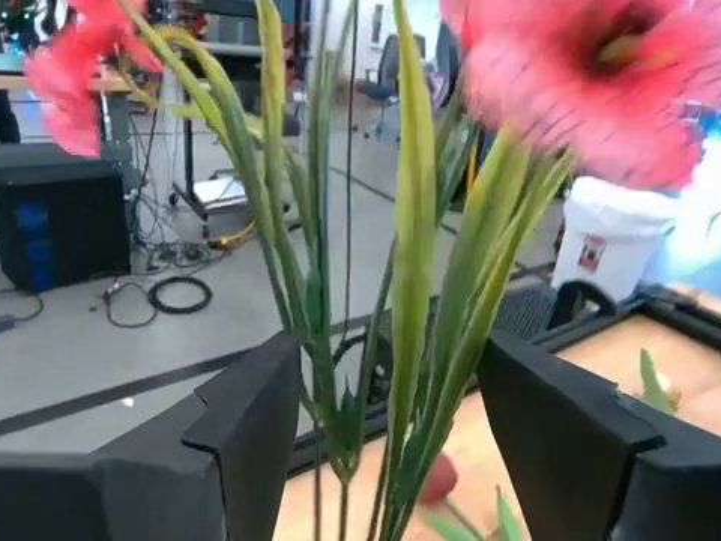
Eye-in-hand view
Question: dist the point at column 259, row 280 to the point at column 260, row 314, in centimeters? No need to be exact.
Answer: Best guess: 32 centimeters.

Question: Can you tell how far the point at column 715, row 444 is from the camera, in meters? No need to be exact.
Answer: Looks like 0.06 meters.

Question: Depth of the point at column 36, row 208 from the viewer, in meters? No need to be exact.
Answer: Estimated at 1.94 meters.

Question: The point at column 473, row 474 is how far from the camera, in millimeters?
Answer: That's 397 millimeters.

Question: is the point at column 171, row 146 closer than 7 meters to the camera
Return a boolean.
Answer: True

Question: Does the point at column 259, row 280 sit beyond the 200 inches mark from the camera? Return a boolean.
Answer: False

